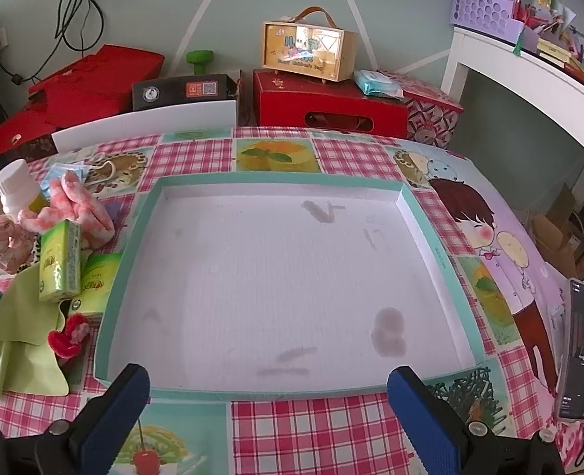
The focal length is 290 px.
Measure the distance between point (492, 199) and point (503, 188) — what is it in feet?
3.077

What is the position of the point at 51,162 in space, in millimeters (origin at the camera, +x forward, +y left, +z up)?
(385, 438, 165)

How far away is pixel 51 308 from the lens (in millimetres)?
178

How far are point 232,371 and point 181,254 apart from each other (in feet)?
0.409

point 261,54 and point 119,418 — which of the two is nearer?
point 119,418

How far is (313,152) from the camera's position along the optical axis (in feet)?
1.372

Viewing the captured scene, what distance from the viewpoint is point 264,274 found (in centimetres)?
24.9

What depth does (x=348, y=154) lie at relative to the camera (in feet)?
1.398

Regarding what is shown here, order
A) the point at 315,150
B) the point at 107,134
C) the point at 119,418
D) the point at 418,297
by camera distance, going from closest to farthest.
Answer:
the point at 119,418, the point at 418,297, the point at 315,150, the point at 107,134

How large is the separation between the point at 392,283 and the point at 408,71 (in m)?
0.782

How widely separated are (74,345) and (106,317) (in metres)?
0.037

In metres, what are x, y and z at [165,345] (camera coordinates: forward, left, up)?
(0.190, 0.096, -0.080)

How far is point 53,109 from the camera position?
15.89 inches

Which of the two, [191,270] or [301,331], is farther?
[191,270]

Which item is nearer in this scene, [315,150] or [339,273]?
[339,273]

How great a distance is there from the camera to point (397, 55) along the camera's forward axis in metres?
0.692

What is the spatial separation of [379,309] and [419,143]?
1.360ft

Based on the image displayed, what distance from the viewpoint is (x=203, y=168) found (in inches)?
14.52

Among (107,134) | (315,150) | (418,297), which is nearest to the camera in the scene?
(418,297)

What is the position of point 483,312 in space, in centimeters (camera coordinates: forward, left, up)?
(24.3, -20.1, -6.8)

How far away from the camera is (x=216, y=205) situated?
1.013 feet

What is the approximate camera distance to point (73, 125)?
440 mm

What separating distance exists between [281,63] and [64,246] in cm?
63.2
